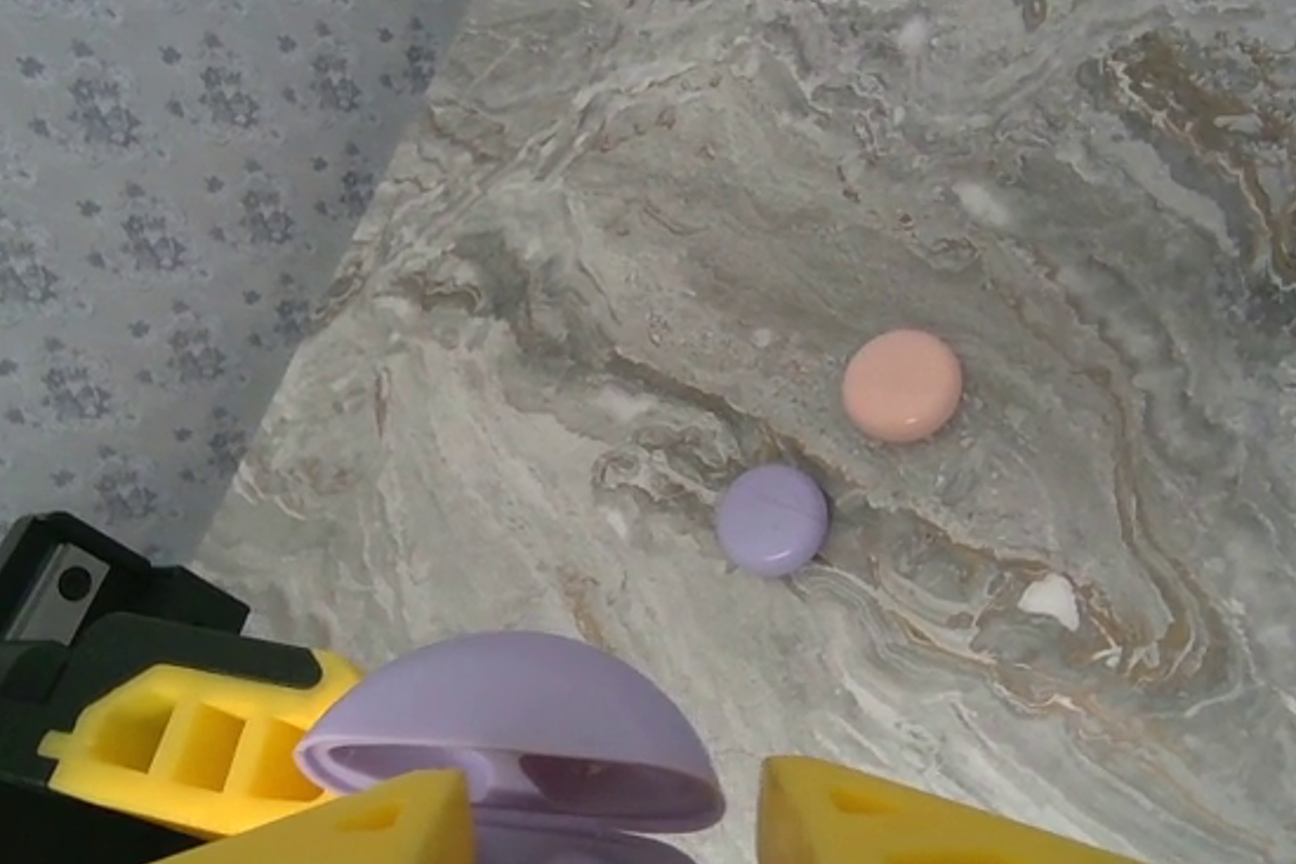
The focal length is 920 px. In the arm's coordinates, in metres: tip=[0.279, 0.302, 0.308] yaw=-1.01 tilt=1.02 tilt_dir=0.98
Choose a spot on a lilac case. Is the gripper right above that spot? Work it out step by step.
Lilac case: at (578, 756)
Where the gripper would land: (635, 808)
Gap right in the image ≈ -0.002 m
Gap up in the image ≈ 0.005 m
Image right, in the arm's axes = (cos(yaw), sin(yaw)) = (cos(-1.01), sin(-1.01)) = (0.532, -0.847)
Image up, in the arm's axes = (-sin(yaw), cos(yaw)) = (0.847, 0.532)
Move = gap right · image right + gap up · image up = -0.002 · (0.532, -0.847) + 0.005 · (0.847, 0.532) = (0.003, 0.004) m
Goal = tip + move = (0.279, 0.302) + (0.003, 0.004) = (0.282, 0.306) m
Length of the move = √(0.003² + 0.004²) = 0.005 m
Lined up (within 0.02 m)? 0.005 < 0.02, so yes
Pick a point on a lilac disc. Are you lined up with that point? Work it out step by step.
Lilac disc: at (771, 514)
Where the gripper would land: (635, 808)
Gap right in the image ≈ -0.087 m, after correcting for the viewing angle (in raw pixels, the point is right of the landing spot)
Gap up in the image ≈ 0.141 m
Image right, in the arm's axes = (cos(yaw), sin(yaw)) = (cos(-1.01), sin(-1.01)) = (0.532, -0.847)
Image up, in the arm's axes = (-sin(yaw), cos(yaw)) = (0.847, 0.532)
Move = gap right · image right + gap up · image up = -0.087 · (0.532, -0.847) + 0.141 · (0.847, 0.532) = (0.073, 0.149) m
Goal = tip + move = (0.279, 0.302) + (0.073, 0.149) = (0.352, 0.451) m
Length of the move = √(0.073² + 0.149²) = 0.166 m
Lined up (within 0.02 m)? 0.166 ≥ 0.02, so no
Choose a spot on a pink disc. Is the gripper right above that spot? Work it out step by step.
Pink disc: at (901, 384)
Where the gripper would land: (635, 808)
Gap right in the image ≈ -0.024 m, after correcting for the viewing angle (in raw pixels, the point is right of the landing spot)
Gap up in the image ≈ 0.184 m
Image right, in the arm's axes = (cos(yaw), sin(yaw)) = (cos(-1.01), sin(-1.01)) = (0.532, -0.847)
Image up, in the arm's axes = (-sin(yaw), cos(yaw)) = (0.847, 0.532)
Move = gap right · image right + gap up · image up = -0.024 · (0.532, -0.847) + 0.184 · (0.847, 0.532) = (0.143, 0.118) m
Goal = tip + move = (0.279, 0.302) + (0.143, 0.118) = (0.422, 0.420) m
Length of the move = √(0.143² + 0.118²) = 0.185 m
Lined up (within 0.02 m)? 0.185 ≥ 0.02, so no
